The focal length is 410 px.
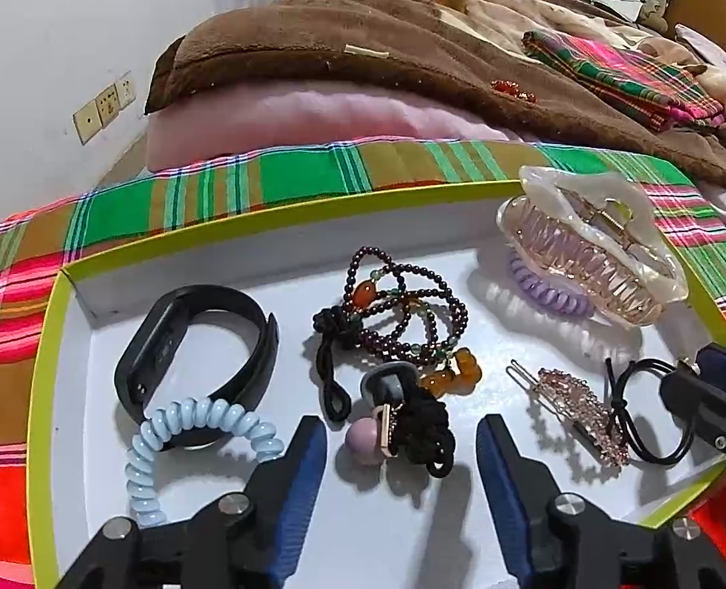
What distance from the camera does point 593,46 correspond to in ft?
1.930

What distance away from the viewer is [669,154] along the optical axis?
34.9 cm

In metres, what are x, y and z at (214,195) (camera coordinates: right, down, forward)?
(-0.081, -0.055, 0.209)

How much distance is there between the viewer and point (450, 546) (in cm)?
11.0

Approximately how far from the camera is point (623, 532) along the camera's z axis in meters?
0.063

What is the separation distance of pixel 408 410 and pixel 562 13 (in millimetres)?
1061

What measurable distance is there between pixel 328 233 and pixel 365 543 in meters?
0.119

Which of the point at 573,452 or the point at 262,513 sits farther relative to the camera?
the point at 573,452

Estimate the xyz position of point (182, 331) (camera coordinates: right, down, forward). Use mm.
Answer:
(-73, 14, 153)

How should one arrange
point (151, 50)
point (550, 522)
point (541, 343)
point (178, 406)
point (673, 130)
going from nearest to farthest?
point (550, 522), point (178, 406), point (541, 343), point (673, 130), point (151, 50)

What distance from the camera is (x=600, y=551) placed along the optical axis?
0.054 m

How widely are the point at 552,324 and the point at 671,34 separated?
251.4cm

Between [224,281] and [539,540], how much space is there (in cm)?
14.9

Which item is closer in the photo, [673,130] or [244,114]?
[244,114]

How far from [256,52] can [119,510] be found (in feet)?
1.175

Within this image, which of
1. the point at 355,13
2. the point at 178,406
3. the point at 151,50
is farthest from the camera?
the point at 151,50

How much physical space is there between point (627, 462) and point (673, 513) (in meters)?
0.041

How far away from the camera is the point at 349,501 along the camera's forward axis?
0.120m

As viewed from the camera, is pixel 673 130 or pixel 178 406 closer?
pixel 178 406

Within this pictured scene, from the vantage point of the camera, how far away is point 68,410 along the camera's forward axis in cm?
12.1

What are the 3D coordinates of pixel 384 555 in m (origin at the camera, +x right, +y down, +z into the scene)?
(0.005, 0.081, 0.108)

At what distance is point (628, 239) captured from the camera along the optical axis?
15.6 cm

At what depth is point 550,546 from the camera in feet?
0.205
